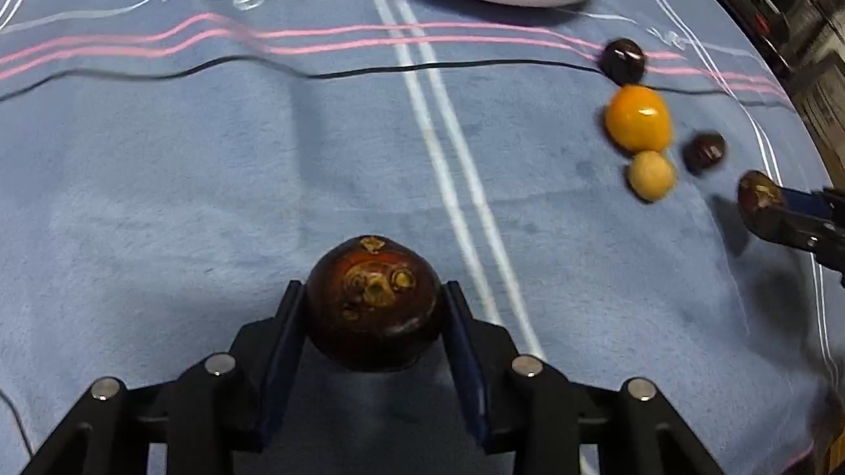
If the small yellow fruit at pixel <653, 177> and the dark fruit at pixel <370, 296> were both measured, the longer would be the dark fruit.
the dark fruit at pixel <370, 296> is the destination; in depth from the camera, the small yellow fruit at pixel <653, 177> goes closer
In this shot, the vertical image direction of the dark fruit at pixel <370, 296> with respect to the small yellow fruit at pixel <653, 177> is down.
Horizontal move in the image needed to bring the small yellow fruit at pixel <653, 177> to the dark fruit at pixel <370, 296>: left.
